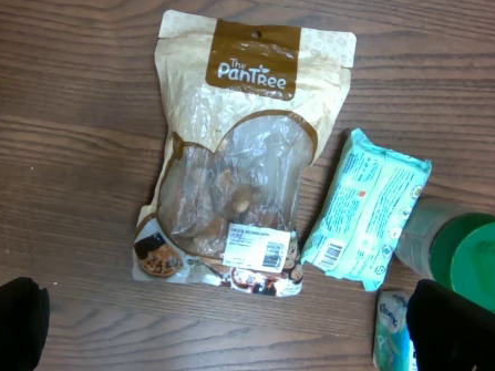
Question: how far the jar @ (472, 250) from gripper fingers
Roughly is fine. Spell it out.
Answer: twenty-three centimetres

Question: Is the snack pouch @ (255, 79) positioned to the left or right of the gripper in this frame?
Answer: right

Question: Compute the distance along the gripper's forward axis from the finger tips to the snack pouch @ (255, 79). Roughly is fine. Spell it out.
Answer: twenty-one centimetres

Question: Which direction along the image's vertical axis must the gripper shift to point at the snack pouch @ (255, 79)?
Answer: up

